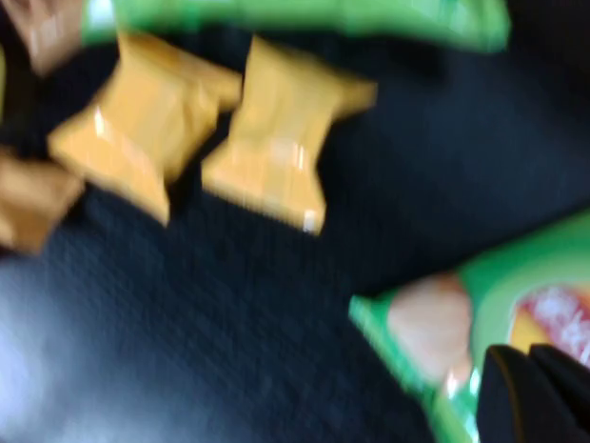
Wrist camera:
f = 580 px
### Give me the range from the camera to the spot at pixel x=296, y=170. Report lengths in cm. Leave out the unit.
28.2

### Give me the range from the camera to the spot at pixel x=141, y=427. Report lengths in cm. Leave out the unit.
29.5

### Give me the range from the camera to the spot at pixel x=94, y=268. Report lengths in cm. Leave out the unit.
29.9

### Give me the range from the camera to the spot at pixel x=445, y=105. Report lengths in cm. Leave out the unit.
31.1

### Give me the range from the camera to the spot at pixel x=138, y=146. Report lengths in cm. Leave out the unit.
28.8

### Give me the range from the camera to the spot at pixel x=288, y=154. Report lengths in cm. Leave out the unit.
28.3

